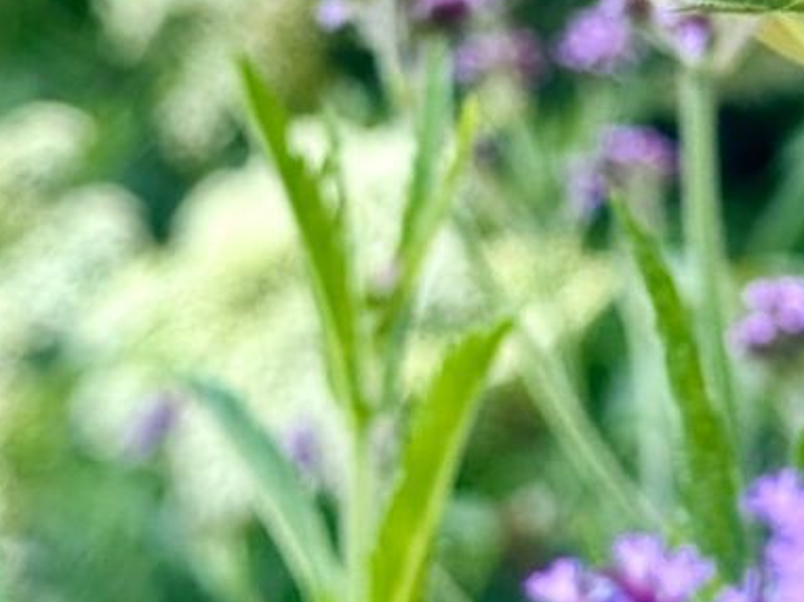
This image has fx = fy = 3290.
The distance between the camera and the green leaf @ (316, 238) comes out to 12in.
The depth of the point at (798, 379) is 15in.
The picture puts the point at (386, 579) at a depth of 12in.
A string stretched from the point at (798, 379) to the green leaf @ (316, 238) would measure 4in.
